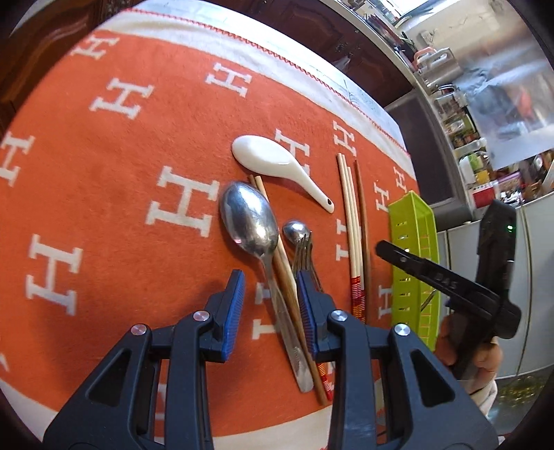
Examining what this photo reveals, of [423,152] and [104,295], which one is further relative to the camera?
[423,152]

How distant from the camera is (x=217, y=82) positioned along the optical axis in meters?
0.183

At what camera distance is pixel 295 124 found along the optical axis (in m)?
0.226

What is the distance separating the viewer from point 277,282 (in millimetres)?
166

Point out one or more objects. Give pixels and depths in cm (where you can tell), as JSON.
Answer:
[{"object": "white ceramic spoon", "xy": [274, 161], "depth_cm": 17.3}, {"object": "large steel spoon", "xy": [249, 218], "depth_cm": 14.6}, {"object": "orange cloth", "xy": [104, 190], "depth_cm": 11.1}, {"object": "cluttered counter", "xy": [485, 156]}, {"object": "small steel spoon", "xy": [296, 230], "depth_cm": 18.3}, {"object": "wooden chopstick", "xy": [287, 277], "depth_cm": 16.6}]

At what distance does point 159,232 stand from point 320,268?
14.1cm

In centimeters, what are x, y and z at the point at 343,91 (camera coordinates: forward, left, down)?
(33.7, -13.6, -23.8)

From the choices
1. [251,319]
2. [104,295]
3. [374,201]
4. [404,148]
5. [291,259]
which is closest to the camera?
[104,295]

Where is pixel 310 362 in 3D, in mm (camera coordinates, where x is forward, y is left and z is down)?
(156, -34, 130)

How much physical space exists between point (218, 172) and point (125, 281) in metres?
0.106

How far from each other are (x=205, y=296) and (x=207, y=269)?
1.9 centimetres

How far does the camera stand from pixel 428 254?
0.303m

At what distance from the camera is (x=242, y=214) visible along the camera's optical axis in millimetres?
146

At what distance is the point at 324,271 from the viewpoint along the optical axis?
0.194 metres

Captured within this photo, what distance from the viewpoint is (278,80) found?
0.236m

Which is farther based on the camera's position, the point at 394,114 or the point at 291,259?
the point at 394,114

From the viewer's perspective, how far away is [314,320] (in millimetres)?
76

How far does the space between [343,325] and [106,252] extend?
5.42 inches
